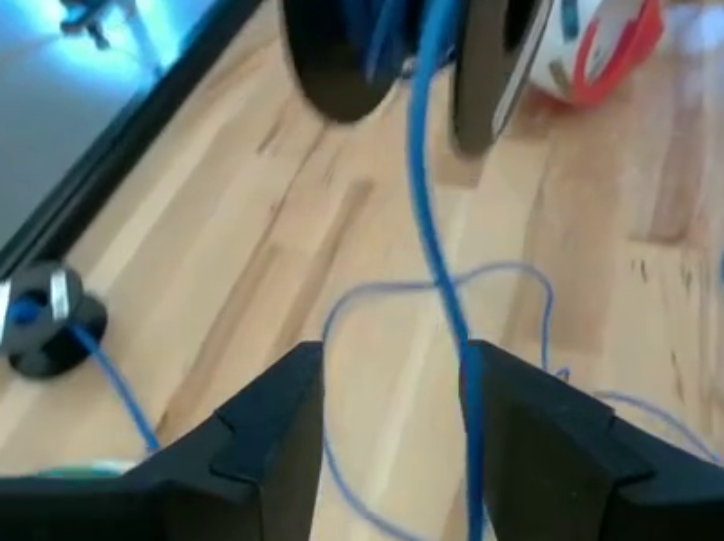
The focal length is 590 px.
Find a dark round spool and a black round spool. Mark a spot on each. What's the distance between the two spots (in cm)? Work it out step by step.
Dark round spool: at (501, 29), depth ≈ 10.7 cm
Black round spool: at (44, 350), depth ≈ 35.5 cm
Gap in the image plane ≈ 22.5 cm
Depth gap = 35.5 - 10.7 = 24.8 cm
Total distance = sqrt(gap in the image plane^2 + depth gap^2) = sqrt(22.5^2 + 24.8^2) = 33.5 cm
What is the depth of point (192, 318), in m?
0.368
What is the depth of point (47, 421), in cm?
33.9
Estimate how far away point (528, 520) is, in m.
0.075
